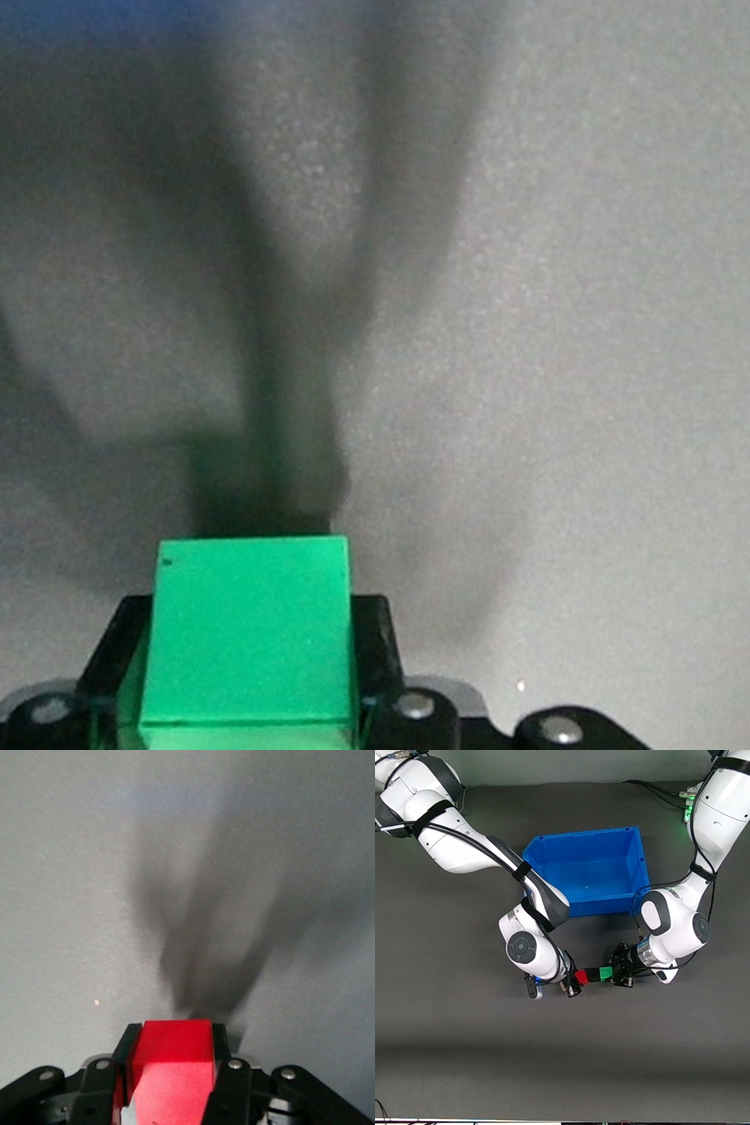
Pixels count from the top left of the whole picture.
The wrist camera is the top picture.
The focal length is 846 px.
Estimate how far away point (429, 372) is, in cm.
14.2
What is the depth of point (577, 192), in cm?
12.1
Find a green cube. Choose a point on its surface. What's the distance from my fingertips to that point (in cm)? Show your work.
Where the fingertips would meet: pixel (256, 680), depth ≈ 16.4 cm
Green cube: pixel (253, 661), depth ≈ 13.6 cm
Forward = object depth - fingertip depth = 13.6 - 16.4 = -2.8 cm
Right of the fingertips ≈ 0.1 cm
Down from the fingertips ≈ -1.4 cm
Distance = √(forward² + right² + down²) = √((-2.8)² + 0.1² + (-1.4)²) = 3.1 cm
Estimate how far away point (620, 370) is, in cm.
14.6
